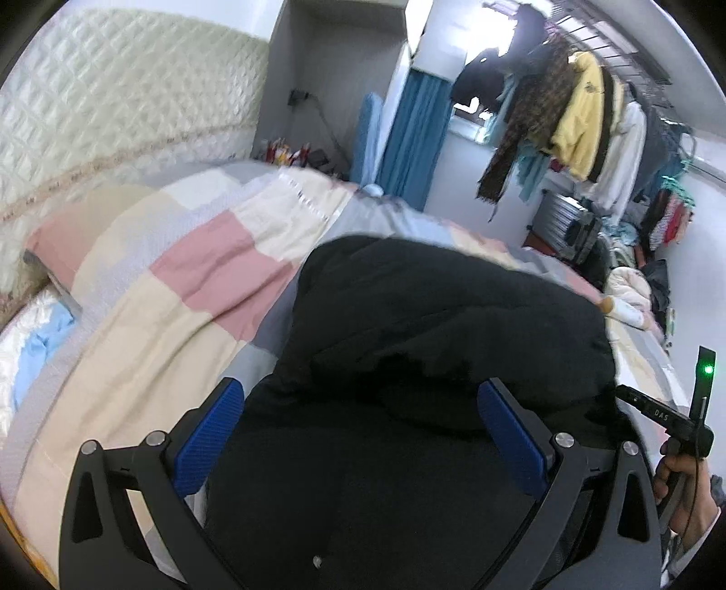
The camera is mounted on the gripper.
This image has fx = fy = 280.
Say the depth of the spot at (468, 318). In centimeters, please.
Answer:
I'd say 19.9cm.
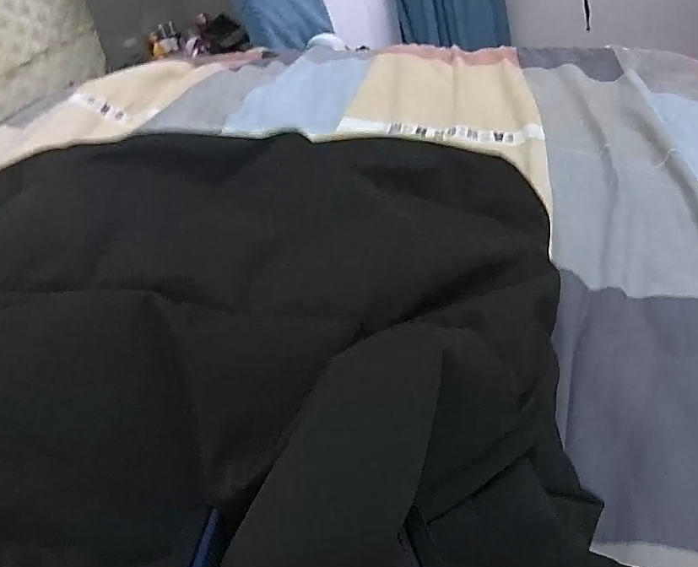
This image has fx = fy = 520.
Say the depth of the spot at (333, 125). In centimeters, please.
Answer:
I'd say 59.1cm.
